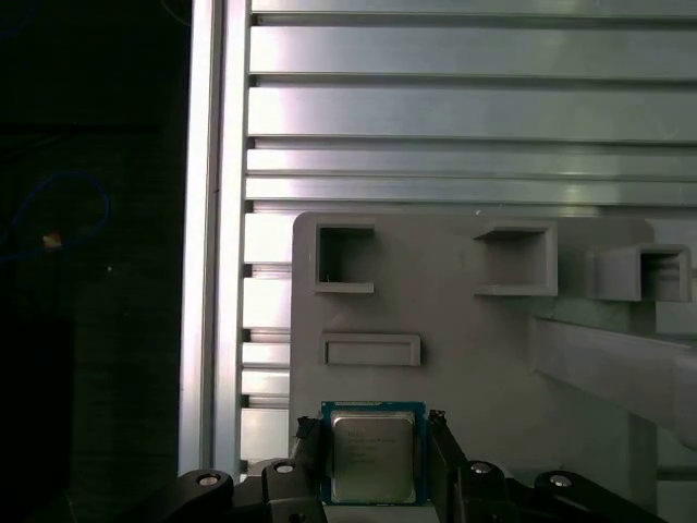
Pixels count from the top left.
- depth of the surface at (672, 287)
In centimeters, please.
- Estimated at 22 centimeters.
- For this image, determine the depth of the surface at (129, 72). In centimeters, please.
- Approximately 115 centimeters.
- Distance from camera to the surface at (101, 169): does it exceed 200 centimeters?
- Nope
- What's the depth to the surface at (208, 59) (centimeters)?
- About 27 centimeters.
